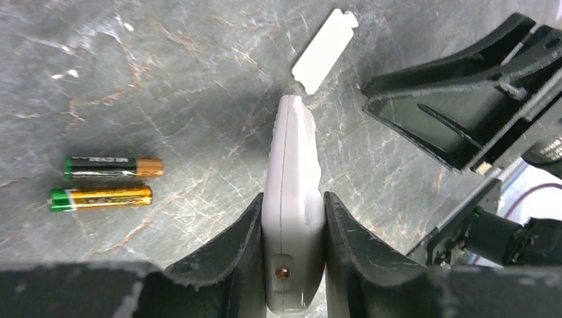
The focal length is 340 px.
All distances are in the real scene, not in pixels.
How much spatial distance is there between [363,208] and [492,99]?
5.79 inches

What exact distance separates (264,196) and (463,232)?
43.4 cm

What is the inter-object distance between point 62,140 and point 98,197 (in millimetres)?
30

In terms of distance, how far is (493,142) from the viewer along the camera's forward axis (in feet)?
0.683

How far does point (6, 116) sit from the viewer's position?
14.1cm

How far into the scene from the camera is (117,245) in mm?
182

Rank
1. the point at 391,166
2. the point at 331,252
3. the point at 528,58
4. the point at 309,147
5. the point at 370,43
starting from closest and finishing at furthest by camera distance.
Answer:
1. the point at 331,252
2. the point at 309,147
3. the point at 528,58
4. the point at 370,43
5. the point at 391,166

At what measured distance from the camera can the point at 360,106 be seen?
0.886 ft

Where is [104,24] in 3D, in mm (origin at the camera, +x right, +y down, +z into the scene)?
(-76, -58, 151)

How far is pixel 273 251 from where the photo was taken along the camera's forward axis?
107mm

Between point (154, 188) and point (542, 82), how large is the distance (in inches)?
8.90

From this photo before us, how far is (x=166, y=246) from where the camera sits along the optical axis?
200mm

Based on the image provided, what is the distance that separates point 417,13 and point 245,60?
0.174m

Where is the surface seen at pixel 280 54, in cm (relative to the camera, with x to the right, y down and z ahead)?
(0.0, -6.4, 21.0)

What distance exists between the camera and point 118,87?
0.162 m

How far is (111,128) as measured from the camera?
16.5cm

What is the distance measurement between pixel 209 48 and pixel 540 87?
7.39 inches

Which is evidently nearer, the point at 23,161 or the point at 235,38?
the point at 23,161

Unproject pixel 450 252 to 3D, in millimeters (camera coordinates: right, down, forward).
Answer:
(232, 127, 451)

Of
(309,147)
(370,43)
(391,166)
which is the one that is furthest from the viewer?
(391,166)

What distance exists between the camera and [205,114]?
7.55 inches

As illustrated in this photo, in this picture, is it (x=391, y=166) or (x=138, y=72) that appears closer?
(x=138, y=72)

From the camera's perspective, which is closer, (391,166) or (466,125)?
(466,125)
